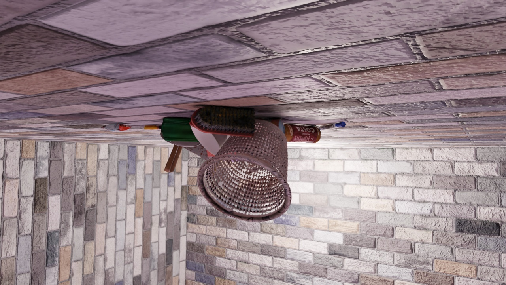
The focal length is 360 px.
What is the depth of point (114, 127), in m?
1.210
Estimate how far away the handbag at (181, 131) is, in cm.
106.0
